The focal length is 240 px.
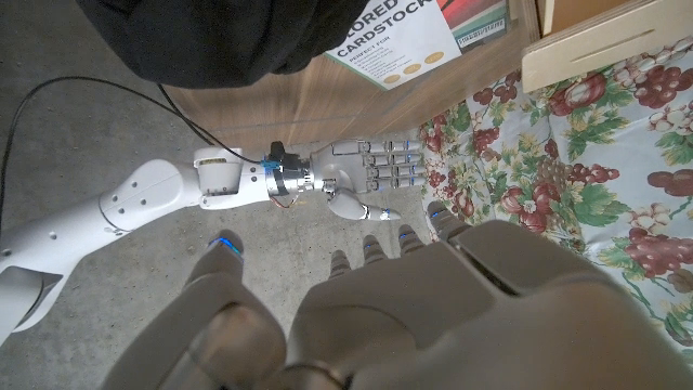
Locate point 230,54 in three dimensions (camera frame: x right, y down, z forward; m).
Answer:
(-0.076, -0.093, 0.164)

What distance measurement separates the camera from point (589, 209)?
493 millimetres

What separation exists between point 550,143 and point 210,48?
694 mm

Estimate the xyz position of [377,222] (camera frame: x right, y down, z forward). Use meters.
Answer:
(0.136, 0.069, 0.932)

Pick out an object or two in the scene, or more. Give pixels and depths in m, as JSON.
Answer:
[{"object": "drawer", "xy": [606, 43], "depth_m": 0.234}, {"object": "book", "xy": [401, 43], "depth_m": 0.355}, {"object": "shorts", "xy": [195, 43], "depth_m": 0.158}]

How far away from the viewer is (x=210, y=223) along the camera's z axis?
29.19 inches

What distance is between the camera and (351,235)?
89.7 cm

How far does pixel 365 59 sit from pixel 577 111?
0.459m

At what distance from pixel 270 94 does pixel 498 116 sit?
61.2 centimetres

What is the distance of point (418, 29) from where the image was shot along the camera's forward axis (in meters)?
0.331

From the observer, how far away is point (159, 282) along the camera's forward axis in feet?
2.280

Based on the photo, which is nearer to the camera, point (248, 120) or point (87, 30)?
point (248, 120)

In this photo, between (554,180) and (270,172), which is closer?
(270,172)

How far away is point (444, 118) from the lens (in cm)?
84.6

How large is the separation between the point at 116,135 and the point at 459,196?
1052 mm

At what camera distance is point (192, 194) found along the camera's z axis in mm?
346

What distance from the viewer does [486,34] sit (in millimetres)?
376
